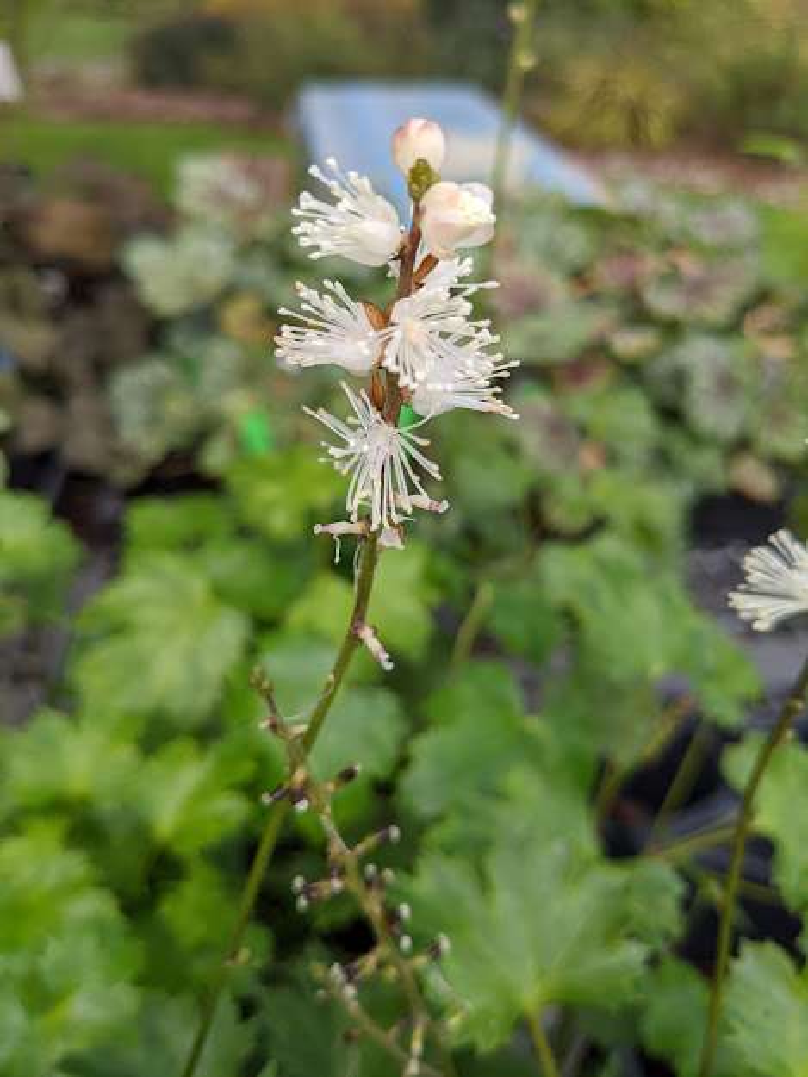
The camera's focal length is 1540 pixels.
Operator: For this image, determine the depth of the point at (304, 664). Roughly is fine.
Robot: approx. 32 centimeters
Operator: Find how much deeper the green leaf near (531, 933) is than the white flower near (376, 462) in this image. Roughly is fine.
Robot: approx. 5 centimeters
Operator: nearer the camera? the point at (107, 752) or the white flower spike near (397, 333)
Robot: the white flower spike near (397, 333)
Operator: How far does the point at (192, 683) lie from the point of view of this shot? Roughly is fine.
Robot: approx. 33 centimeters
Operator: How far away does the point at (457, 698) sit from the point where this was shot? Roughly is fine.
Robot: approx. 32 centimeters
